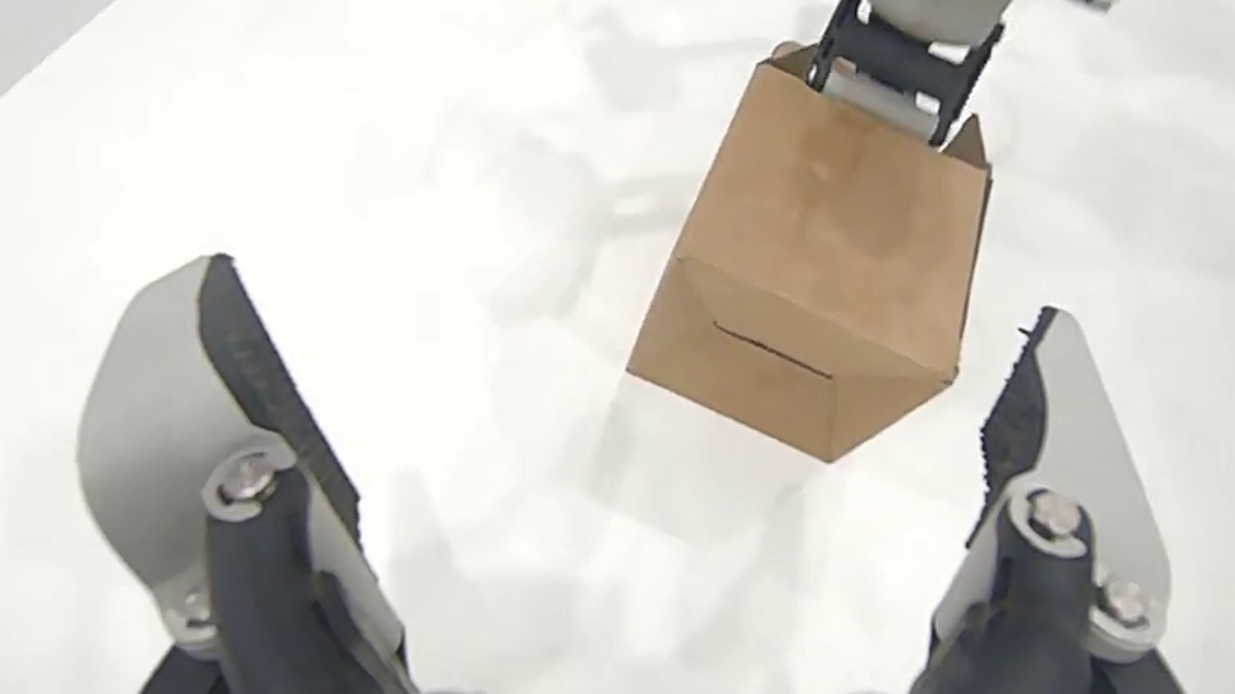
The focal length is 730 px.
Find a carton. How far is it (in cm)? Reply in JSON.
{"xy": [826, 238], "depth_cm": 20.2}
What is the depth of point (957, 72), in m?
0.222
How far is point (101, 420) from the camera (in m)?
0.076
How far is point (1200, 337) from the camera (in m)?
0.328
